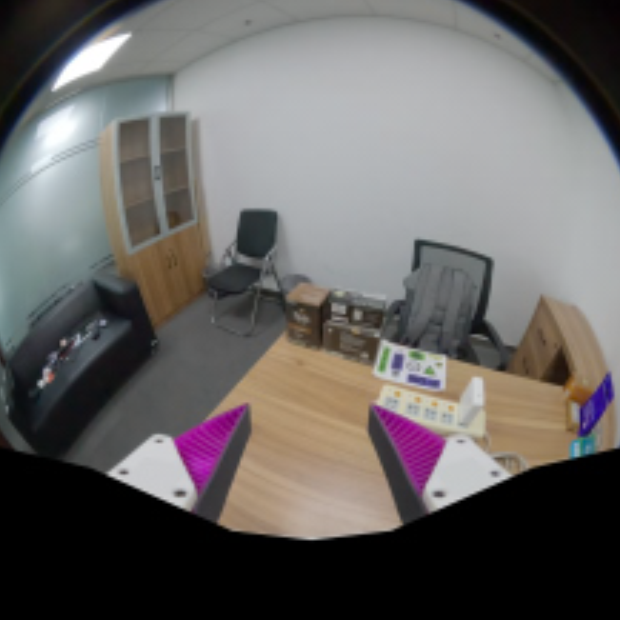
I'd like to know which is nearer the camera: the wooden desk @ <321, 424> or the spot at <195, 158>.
The wooden desk @ <321, 424> is nearer the lens.
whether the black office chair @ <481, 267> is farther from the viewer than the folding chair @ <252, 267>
no
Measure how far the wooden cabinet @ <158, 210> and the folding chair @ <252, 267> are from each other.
90.2 centimetres or so.
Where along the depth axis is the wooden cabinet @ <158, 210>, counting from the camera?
About 152.3 centimetres from the camera.
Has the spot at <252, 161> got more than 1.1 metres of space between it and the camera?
yes
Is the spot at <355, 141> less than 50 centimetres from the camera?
no
